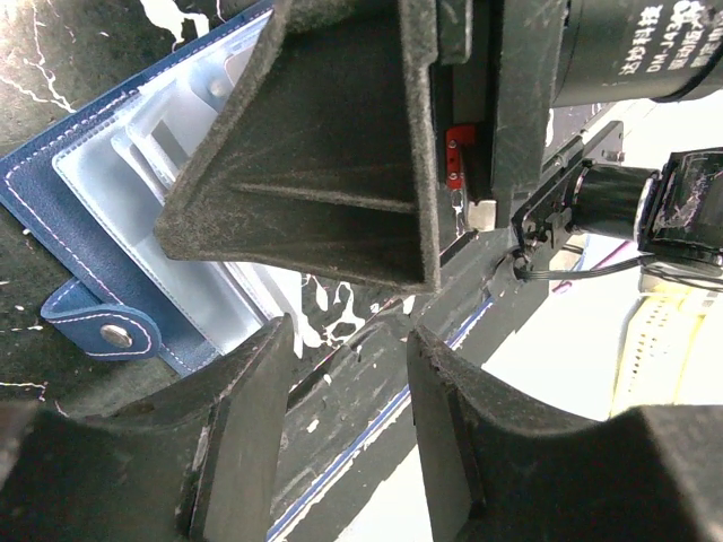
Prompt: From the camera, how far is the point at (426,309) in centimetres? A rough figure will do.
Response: Approx. 30 centimeters

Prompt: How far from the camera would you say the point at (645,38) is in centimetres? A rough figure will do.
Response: Approx. 8 centimeters

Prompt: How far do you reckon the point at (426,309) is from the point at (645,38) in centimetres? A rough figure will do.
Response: Approx. 23 centimeters

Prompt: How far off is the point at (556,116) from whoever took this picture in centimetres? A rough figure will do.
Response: Approx. 36 centimeters

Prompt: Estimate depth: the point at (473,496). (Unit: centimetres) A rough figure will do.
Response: Approx. 7 centimeters

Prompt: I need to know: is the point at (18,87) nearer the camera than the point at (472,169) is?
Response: No

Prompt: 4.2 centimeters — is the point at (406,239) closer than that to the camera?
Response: No

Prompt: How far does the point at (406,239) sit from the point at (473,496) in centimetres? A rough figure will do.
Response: Approx. 5 centimeters

